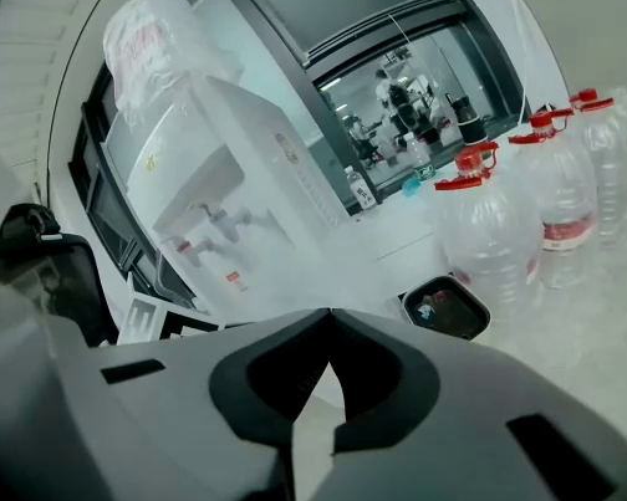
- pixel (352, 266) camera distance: 36.9 centimetres
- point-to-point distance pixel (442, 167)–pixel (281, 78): 85.6 centimetres
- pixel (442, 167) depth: 66.5 centimetres
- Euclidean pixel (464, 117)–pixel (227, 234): 80.6 centimetres
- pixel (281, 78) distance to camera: 65.7 centimetres
